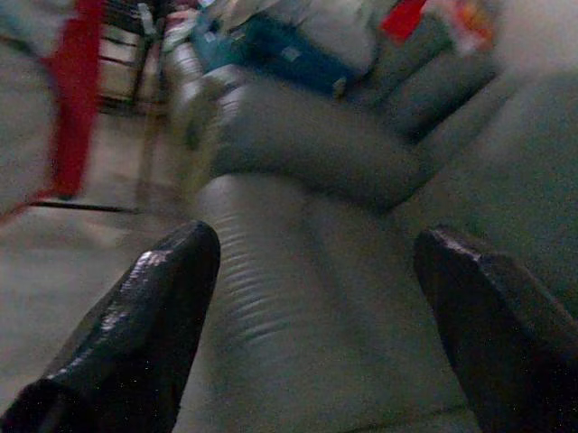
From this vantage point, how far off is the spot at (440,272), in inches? The depth is 3 in.
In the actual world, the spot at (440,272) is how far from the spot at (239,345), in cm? Roughly 44 cm in a straight line.
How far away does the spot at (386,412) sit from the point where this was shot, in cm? Approximately 47 cm.
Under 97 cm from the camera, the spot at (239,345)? Yep.
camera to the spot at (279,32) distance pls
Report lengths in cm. It's about 101 cm away.
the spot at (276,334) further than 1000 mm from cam Nope.
